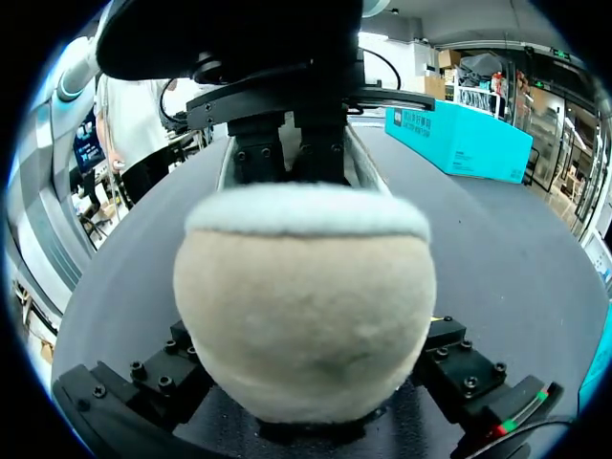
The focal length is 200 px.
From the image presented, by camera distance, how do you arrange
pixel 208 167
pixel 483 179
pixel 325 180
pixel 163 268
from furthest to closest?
pixel 208 167
pixel 483 179
pixel 163 268
pixel 325 180

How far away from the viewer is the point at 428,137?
0.347 metres

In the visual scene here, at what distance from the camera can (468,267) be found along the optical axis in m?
0.152

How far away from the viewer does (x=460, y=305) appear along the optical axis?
0.406 ft

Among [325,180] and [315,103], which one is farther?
[325,180]

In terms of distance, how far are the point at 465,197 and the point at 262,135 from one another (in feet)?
1.005

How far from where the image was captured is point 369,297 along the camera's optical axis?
0.130 feet

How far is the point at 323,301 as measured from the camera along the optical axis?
0.127ft

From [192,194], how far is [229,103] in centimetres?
29.4

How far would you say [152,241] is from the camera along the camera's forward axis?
0.205m

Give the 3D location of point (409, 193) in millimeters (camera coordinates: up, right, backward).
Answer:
(59, 127, -258)

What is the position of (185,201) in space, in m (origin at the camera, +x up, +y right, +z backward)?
(0.059, -0.229, -0.284)

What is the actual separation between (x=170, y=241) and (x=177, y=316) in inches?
4.66

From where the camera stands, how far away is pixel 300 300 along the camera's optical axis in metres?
0.038

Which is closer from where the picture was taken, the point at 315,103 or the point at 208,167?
the point at 315,103

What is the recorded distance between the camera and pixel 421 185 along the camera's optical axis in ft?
0.915

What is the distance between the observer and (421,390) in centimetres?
8.3

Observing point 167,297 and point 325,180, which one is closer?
point 325,180

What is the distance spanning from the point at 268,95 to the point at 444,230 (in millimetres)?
211

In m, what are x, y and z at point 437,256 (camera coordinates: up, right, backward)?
(-0.020, 0.111, -0.166)

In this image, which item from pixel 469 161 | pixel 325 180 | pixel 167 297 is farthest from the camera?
pixel 469 161

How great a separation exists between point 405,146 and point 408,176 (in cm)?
21.7

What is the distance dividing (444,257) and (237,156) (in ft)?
0.612
